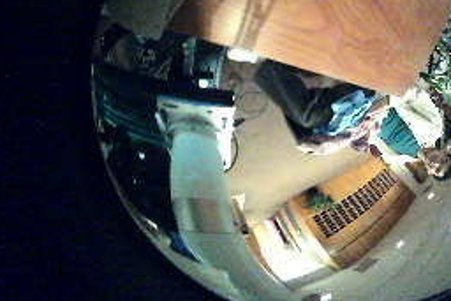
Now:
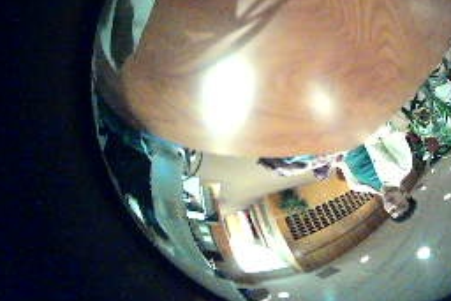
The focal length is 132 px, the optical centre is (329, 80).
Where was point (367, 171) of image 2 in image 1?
[402, 138]
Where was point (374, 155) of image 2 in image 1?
[407, 118]
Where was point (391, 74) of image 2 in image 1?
[432, 2]
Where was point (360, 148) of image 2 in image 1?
[392, 113]
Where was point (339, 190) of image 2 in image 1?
[361, 181]
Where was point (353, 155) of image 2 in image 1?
[387, 123]
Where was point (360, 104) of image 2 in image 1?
[418, 25]
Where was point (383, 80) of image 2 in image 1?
[428, 4]
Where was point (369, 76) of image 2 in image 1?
out of view
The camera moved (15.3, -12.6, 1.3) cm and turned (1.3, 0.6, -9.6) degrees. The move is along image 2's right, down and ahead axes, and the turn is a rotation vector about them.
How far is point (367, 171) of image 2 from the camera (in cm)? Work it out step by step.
Match in image 1: (402, 138)
Lens distortion: too large to triangulate
Estimated depth ≈ 72.1 cm
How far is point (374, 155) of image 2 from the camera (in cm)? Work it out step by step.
Match in image 1: (407, 118)
Lens distortion: too large to triangulate
Estimated depth ≈ 67.8 cm
